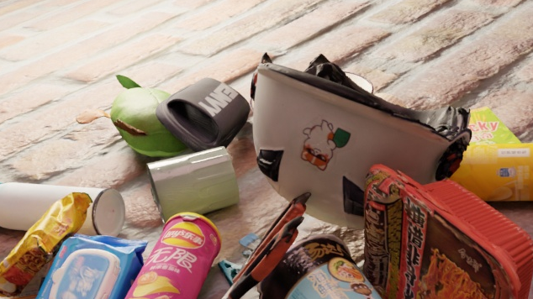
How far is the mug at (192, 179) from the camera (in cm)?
102.1
